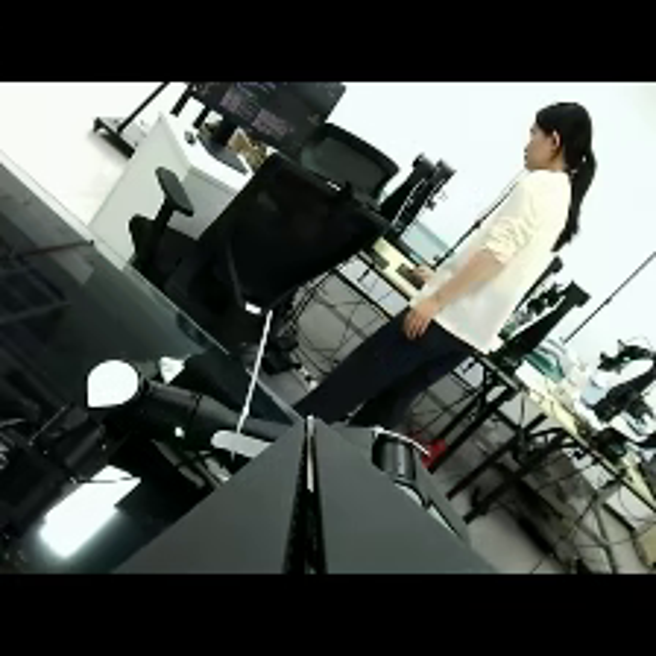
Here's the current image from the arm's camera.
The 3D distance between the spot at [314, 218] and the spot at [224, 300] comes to 0.4 m.
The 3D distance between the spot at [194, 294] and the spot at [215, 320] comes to 0.1 m.
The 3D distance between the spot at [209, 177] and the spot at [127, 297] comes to 1.1 m.
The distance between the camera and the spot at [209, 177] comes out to 2.2 m.
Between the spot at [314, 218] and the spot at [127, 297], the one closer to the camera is the spot at [127, 297].
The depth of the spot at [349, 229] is 2.0 m.
